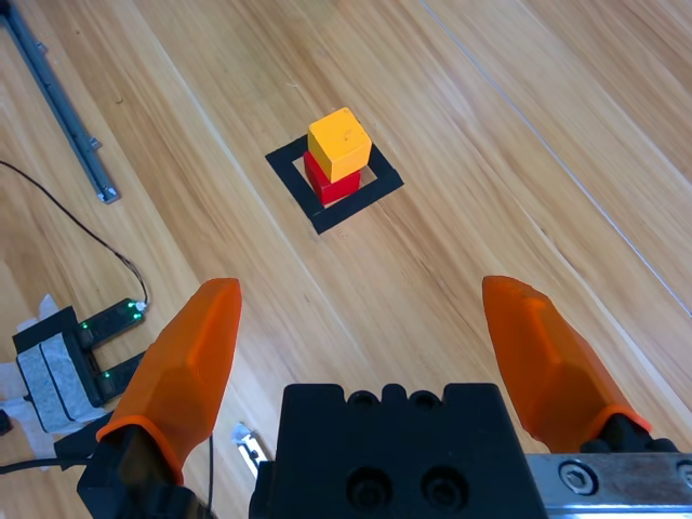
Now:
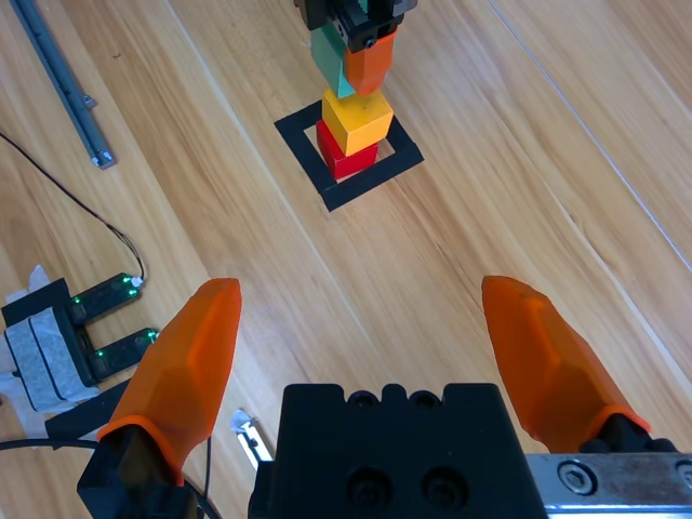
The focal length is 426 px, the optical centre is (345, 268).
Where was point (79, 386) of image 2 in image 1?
[87, 407]
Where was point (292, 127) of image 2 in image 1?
[281, 159]
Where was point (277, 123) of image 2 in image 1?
[267, 156]
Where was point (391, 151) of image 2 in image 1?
[374, 177]
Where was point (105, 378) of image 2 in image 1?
[111, 399]
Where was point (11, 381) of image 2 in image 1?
[22, 405]
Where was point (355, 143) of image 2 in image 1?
[338, 170]
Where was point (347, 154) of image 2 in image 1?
[332, 181]
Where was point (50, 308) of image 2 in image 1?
[59, 334]
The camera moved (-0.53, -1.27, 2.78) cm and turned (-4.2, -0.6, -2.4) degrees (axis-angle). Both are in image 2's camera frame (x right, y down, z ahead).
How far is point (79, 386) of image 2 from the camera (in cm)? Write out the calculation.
Match in image 1: (87, 407)
Lens distortion: small
Without the rotation = (87, 407) rotated by (4.2, 0.6, 2.4) degrees = (93, 362)
Parallax in y = 362 - 386 = -24 px
Pixels from centre = 362 - 268 = 94 px
Depth = (focal length · move down - pixels from centre · move ahead) / parallax = (426 · (-1.27) - 94 · 2.78) / (-24) = (-541.02 - 261.32) / (-24) = -802.34 / (-24) = 33.4 cm
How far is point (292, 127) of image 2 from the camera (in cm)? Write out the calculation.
Match in image 1: (281, 159)
Lens distortion: small
Without the rotation = (281, 159) rotated by (4.2, 0.6, 2.4) degrees = (290, 123)
Parallax in y = 123 - 127 = -4 px, too small to triangulate
Depth by eye ≈ 39.6 cm
